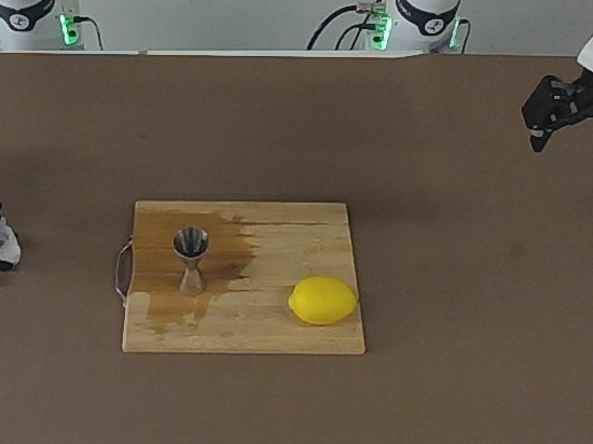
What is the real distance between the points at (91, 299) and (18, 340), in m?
0.111
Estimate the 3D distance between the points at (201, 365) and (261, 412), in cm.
10.0
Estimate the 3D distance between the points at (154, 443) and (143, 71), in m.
0.658
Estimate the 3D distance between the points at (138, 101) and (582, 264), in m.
0.759
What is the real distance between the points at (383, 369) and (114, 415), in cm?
36.3
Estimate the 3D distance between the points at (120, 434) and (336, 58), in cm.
77.0
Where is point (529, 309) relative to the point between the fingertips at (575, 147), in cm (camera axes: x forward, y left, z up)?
18.2, -3.5, -22.5
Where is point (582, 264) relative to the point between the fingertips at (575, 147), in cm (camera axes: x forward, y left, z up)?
22.7, -13.5, -16.6
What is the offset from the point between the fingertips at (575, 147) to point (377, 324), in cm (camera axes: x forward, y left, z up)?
16.6, 18.7, -24.3
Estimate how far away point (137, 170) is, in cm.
108.6
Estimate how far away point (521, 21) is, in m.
2.027
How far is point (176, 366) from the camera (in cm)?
89.3
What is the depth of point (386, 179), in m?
1.081
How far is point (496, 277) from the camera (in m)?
0.971
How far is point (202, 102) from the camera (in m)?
1.176
